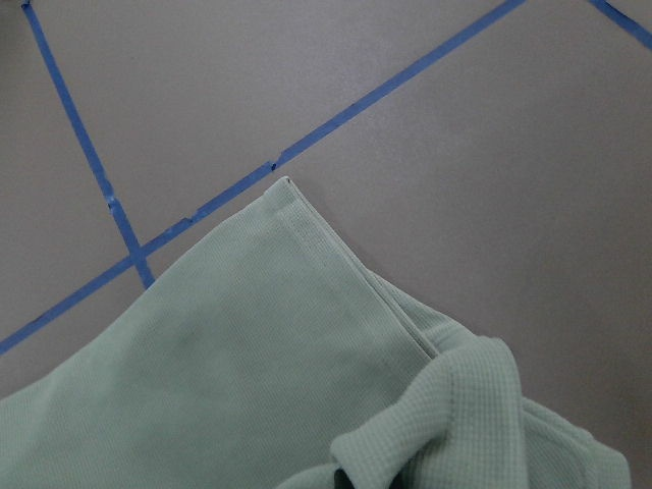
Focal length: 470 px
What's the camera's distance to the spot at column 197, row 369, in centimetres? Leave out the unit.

32.1

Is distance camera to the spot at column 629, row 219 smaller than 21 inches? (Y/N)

Y.

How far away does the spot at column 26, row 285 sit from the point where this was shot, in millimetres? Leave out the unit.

379

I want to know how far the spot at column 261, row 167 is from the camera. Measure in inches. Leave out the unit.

14.4

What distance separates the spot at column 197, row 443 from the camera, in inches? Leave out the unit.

12.0

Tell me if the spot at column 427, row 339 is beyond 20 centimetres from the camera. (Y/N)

Y.

